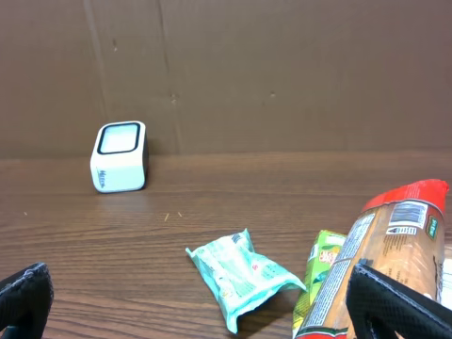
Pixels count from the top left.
1. In image terms, is the long orange-red bag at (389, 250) left of the end effector?
Nope.
2. How far would the fingers have to move in a straight line to touch the white scanner, in centimeters?
43.6 cm.
3. Is the teal packet at (240, 276) left or right of the robot hand?
Right.
4. Determine if the end effector, advanced 20 cm along its pointing direction, would still be short of the teal packet at (240, 276).
Nope.
5. How far must the end effector move forward until its tips are level with the green packet at (328, 273), in centimeters?
12.2 cm.
